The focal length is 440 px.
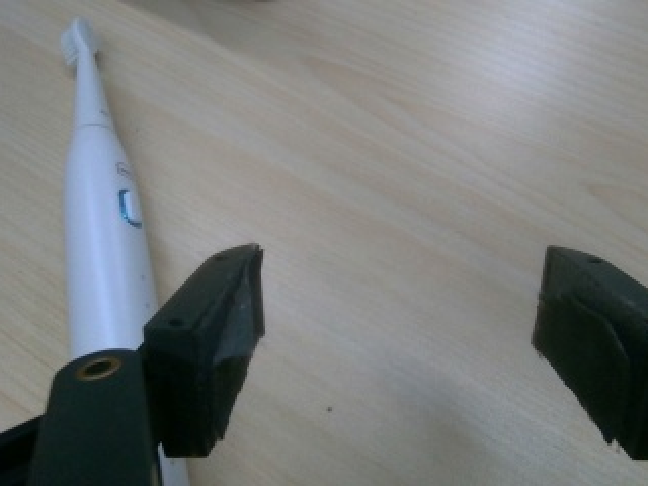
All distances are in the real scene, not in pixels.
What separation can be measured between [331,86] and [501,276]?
12.3 cm

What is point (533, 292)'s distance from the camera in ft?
0.533

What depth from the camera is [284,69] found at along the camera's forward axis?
222mm

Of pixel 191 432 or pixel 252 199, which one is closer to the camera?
pixel 191 432

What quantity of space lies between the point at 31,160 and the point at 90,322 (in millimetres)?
96

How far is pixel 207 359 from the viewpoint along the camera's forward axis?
69 mm

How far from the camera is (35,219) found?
0.180 m

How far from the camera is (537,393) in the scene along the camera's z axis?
0.474 feet

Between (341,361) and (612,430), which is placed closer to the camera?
(612,430)

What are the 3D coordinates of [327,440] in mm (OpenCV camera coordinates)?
(1, 62, 139)

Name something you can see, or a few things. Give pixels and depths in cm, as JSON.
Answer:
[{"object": "toothbrush", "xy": [106, 221], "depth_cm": 15.3}]

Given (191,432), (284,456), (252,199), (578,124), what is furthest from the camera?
(578,124)

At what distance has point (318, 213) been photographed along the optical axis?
180 mm

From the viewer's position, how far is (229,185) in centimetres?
18.8

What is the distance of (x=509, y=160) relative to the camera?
0.194 meters

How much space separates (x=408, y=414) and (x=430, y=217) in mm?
78

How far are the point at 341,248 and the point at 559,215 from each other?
0.095m

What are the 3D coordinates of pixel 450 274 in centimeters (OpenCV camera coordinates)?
(4.9, 1.2, 16.6)
